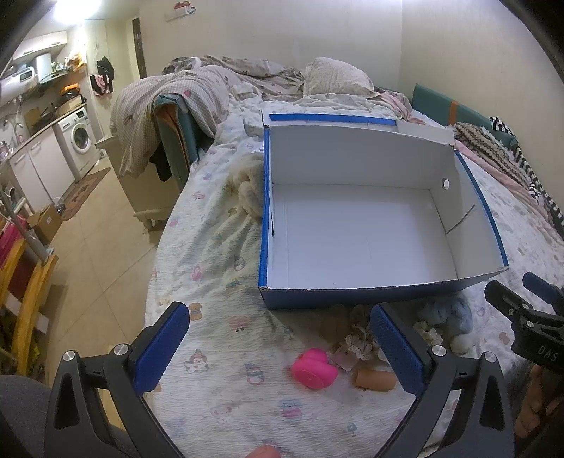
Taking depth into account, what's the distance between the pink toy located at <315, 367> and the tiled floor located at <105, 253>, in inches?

About 51.8in apart.

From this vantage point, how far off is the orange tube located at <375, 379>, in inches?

The orange tube located at <375, 379> sits about 7.6in away.

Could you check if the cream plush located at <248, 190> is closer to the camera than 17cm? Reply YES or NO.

NO.

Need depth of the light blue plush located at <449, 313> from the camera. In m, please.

Roughly 0.203m from the viewpoint.

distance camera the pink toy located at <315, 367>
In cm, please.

The camera is 19.2cm from the pink toy located at <315, 367>.

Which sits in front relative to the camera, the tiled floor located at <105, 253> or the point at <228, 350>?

Pretty sure it's the point at <228, 350>.

